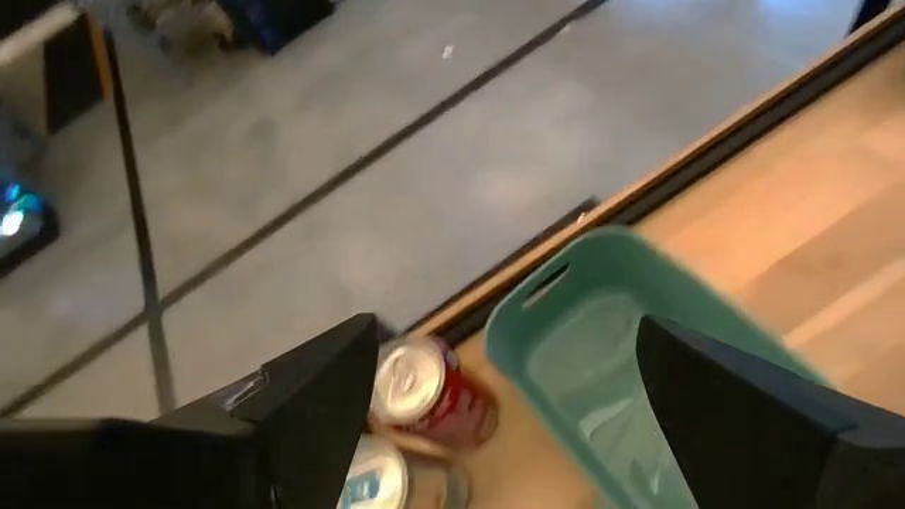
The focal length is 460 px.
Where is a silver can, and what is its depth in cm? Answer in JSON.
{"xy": [398, 480], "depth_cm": 26.9}
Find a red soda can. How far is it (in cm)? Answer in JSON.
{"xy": [429, 402], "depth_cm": 29.9}
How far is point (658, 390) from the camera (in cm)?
9.7
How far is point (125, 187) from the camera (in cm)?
232.7
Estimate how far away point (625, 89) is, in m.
1.611
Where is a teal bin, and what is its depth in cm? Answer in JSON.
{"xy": [563, 323], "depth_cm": 39.9}
